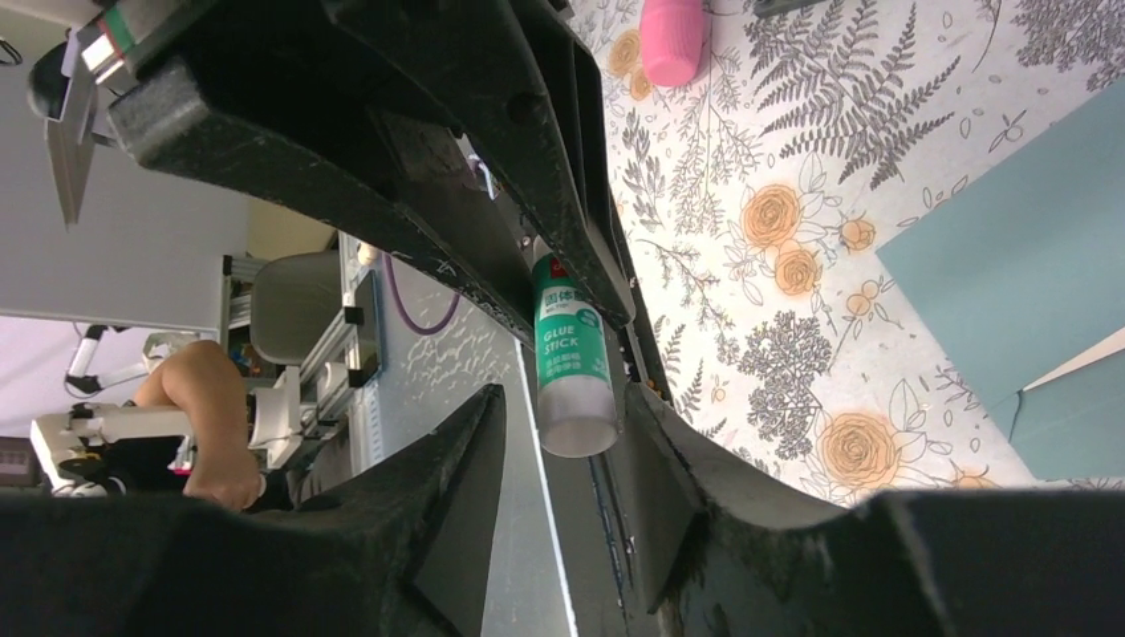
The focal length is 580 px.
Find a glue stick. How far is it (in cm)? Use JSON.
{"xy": [576, 418], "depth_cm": 13.8}
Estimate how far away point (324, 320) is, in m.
1.596
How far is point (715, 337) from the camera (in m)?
0.378
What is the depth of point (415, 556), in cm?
6.5
